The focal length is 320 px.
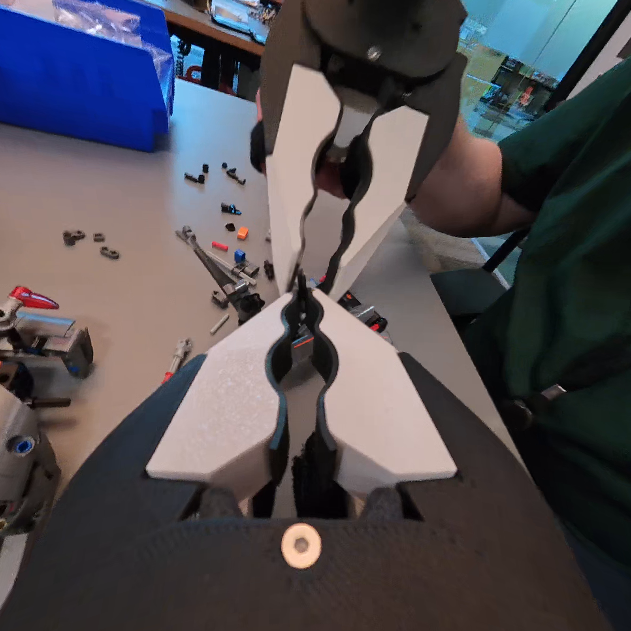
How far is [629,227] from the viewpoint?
0.260 metres

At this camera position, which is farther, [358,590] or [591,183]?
[591,183]

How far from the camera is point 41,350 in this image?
0.165 meters

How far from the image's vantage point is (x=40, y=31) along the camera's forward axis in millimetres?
279

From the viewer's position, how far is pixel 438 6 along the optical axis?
14.8 centimetres

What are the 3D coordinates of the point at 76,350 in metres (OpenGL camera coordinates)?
(-0.135, -0.019, -0.173)

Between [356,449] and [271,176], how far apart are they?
123mm

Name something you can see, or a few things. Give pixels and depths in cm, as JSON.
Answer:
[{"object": "grey table", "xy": [27, 192], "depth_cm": 27.6}]

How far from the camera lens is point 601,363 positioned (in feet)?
0.867

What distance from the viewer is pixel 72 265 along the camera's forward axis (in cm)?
24.0

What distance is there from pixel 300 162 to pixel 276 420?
11.7cm

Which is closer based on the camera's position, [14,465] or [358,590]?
[358,590]

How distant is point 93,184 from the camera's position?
0.311m

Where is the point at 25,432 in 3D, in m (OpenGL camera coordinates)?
(-0.123, -0.049, -0.128)

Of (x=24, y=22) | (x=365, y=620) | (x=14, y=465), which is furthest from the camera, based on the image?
(x=24, y=22)

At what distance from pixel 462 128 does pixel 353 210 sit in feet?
0.804

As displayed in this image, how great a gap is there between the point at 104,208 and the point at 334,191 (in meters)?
0.228

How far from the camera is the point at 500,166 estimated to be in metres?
0.371
